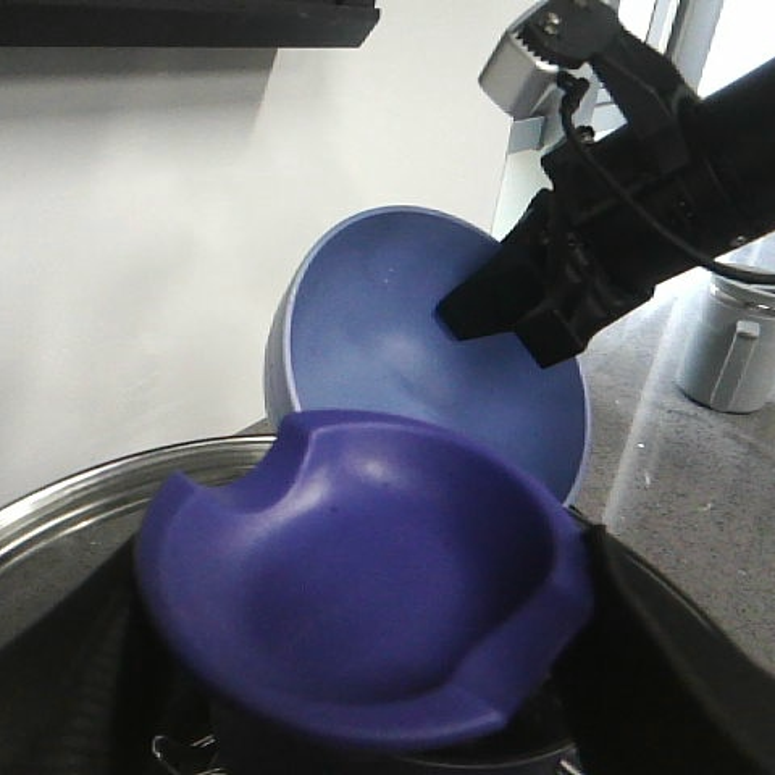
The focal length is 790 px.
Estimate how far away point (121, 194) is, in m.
0.448
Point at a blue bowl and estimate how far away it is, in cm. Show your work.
Location: (380, 590)
Endpoints: (211, 488), (542, 682)
Span in pixels = sqrt((542 - 211)^2 + (682 - 488)^2) = 384 px
Real span: about 5.1 cm
Depth = focal length * real span / span in pixels = 790 * 5.1 / 384 = 10.5 cm
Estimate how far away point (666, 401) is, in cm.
77.4
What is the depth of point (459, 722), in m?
0.082
